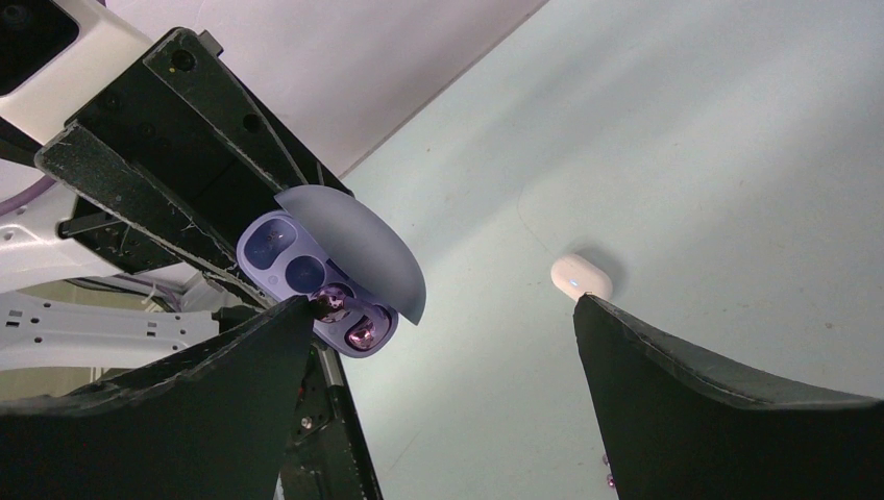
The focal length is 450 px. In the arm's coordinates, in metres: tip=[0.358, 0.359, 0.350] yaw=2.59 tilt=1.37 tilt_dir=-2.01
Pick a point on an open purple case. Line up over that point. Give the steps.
Open purple case: pixel (280, 250)
Where the gripper would land: (618, 409)
Error right in the image ≈ -0.044 m
Error up in the image ≈ 0.015 m
Image right, in the arm's axes = (cos(yaw), sin(yaw)) = (cos(2.59), sin(2.59)) = (-0.852, 0.524)
Image up, in the arm's axes = (-sin(yaw), cos(yaw)) = (-0.524, -0.852)
Move = error right × image right + error up × image up = -0.044 × (-0.852, 0.524) + 0.015 × (-0.524, -0.852) = (0.030, -0.036) m
Target = tip + move = (0.358, 0.359) + (0.030, -0.036) = (0.388, 0.323) m
Distance to move = √(0.030² + (-0.036)²) = 0.047 m
Lined up to begin with (within 0.02 m)? 0.047 ≥ 0.02, so no
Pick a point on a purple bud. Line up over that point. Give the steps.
Purple bud: pixel (337, 302)
Where the gripper would land: (618, 409)
Error right in the image ≈ -0.029 m
Error up in the image ≈ -0.001 m
Image right, in the arm's axes = (cos(yaw), sin(yaw)) = (cos(2.59), sin(2.59)) = (-0.852, 0.524)
Image up, in the arm's axes = (-sin(yaw), cos(yaw)) = (-0.524, -0.852)
Move = error right × image right + error up × image up = -0.029 × (-0.852, 0.524) + (-0.001) × (-0.524, -0.852) = (0.025, -0.014) m
Target = tip + move = (0.358, 0.359) + (0.025, -0.014) = (0.383, 0.345) m
Distance to move = √(0.025² + (-0.014)²) = 0.029 m
Lined up to begin with (within 0.02 m)? 0.029 ≥ 0.02, so no
